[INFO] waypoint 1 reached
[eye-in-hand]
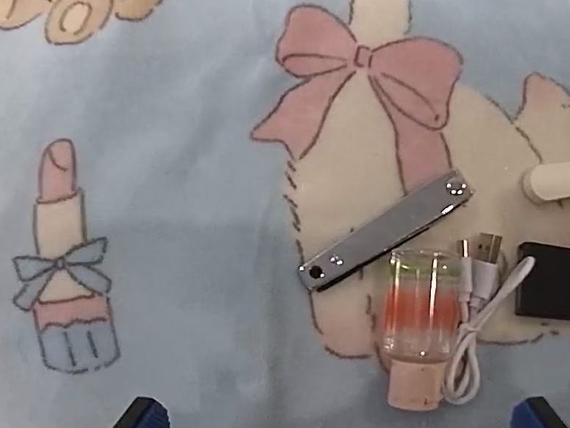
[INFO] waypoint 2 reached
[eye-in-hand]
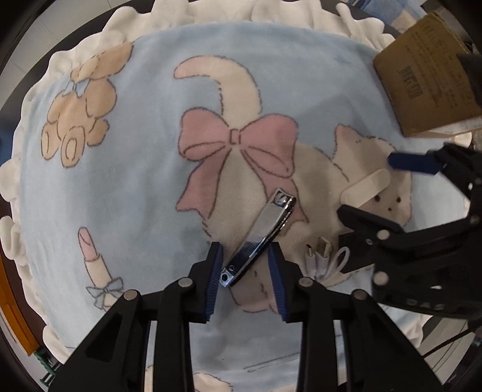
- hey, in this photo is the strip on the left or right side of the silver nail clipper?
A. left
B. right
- B
